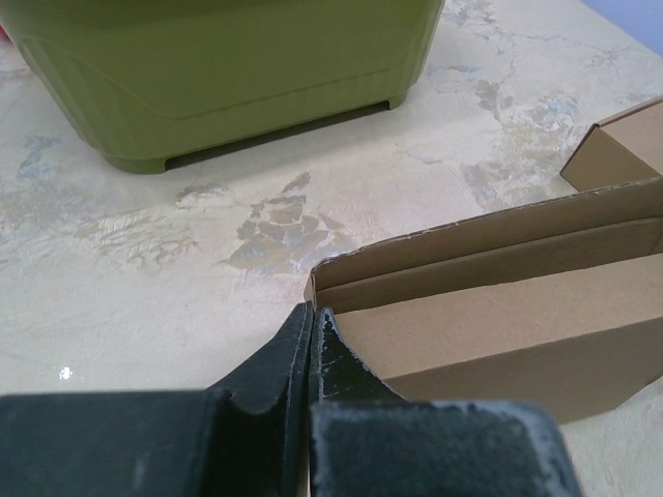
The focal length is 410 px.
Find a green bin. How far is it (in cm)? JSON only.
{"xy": [157, 80], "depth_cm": 28.0}
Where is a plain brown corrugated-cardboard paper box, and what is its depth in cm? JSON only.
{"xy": [530, 302], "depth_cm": 16.2}
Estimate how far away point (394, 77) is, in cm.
38.6
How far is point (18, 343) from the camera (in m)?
0.268
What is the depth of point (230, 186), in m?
0.358
